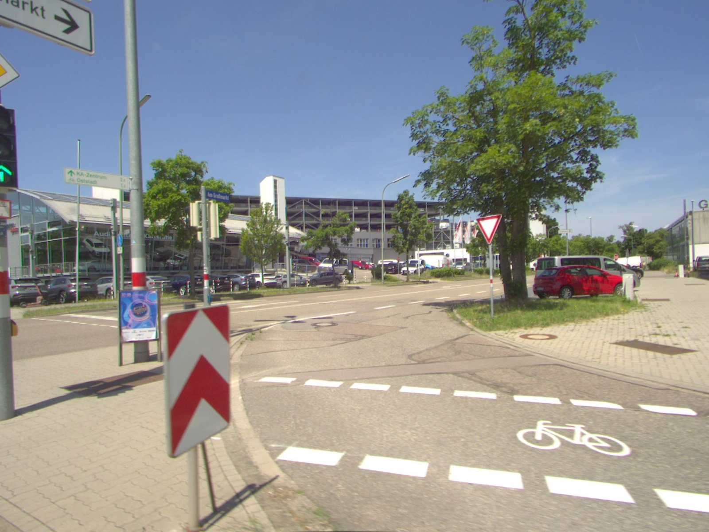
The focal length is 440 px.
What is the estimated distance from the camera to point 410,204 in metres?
43.5

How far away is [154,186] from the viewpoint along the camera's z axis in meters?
22.2

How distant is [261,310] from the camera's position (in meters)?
18.2

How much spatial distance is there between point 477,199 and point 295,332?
7283 mm

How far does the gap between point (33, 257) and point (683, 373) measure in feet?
125

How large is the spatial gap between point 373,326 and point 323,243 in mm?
21099

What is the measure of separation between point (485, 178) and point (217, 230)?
957 cm

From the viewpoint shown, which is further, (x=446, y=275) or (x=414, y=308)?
(x=446, y=275)

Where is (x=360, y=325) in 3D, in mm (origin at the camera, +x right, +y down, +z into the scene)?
(166, 1645, 12563)

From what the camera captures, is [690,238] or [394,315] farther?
[690,238]

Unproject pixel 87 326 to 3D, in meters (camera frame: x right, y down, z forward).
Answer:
(-8.27, 1.80, 13.21)

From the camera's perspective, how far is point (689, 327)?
997 centimetres

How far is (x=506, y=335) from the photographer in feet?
34.0

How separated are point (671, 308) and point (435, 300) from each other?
10.1 metres

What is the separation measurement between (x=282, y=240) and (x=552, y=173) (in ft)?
82.7

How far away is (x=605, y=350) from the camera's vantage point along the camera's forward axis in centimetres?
817

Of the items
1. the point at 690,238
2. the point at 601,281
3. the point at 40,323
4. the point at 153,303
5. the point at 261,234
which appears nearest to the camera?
the point at 153,303

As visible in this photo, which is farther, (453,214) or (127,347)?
(453,214)

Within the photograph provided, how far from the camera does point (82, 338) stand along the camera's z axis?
1060 centimetres

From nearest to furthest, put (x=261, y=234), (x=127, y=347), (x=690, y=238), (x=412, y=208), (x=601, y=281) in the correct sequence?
(x=127, y=347), (x=601, y=281), (x=261, y=234), (x=412, y=208), (x=690, y=238)

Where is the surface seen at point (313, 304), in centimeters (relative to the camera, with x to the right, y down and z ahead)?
(-197, 176, 2050)

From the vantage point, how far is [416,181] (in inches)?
660

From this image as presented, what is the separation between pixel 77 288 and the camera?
76.2 feet
